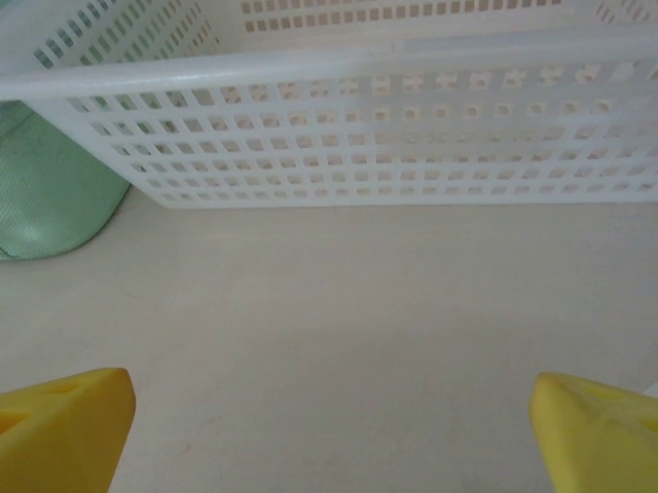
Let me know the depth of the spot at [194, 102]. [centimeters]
about 13.8 cm

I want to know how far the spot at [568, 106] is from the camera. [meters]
about 0.131 m

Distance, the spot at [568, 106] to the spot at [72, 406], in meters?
about 0.158 m

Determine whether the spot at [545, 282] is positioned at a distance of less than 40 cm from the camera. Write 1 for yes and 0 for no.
1

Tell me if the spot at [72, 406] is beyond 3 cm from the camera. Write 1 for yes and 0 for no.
1

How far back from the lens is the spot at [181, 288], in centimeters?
about 20.3 cm

